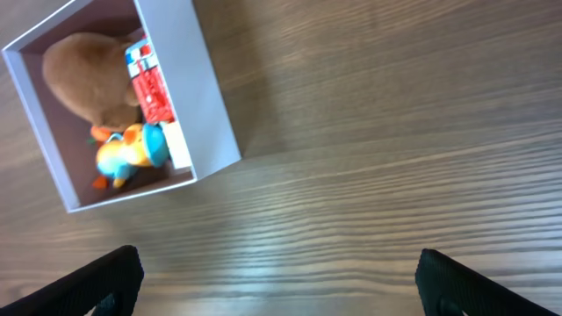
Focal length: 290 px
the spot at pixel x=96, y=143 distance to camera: 35.7 cm
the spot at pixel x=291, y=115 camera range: 30.8 cm
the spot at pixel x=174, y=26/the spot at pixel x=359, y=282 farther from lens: The spot at pixel x=359, y=282
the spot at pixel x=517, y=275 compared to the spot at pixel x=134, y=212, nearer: The spot at pixel x=517, y=275
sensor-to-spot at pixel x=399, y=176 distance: 28.4 cm
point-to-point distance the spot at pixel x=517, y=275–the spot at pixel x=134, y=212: 46.3 cm
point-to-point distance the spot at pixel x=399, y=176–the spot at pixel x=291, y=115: 12.7 cm
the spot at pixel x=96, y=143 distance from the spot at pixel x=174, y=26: 18.7 cm
